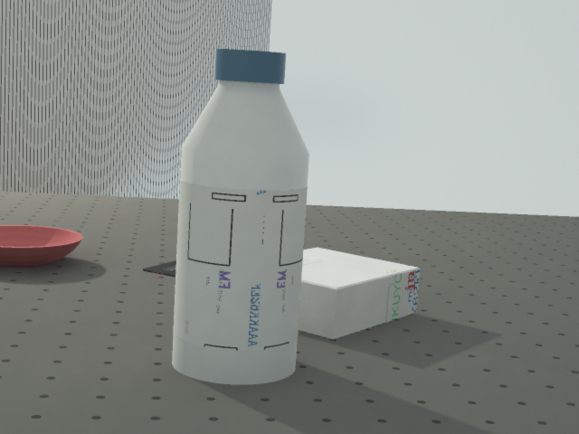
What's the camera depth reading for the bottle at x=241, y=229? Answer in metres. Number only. 0.377
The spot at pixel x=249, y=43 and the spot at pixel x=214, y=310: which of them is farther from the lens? spot at pixel x=249, y=43
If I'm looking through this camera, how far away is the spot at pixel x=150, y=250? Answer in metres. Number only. 0.659
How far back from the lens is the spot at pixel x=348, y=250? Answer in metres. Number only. 0.711
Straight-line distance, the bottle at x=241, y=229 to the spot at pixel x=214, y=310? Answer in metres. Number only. 0.036
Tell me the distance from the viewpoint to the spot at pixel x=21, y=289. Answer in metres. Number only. 0.524
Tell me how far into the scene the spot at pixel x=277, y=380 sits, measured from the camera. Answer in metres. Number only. 0.395
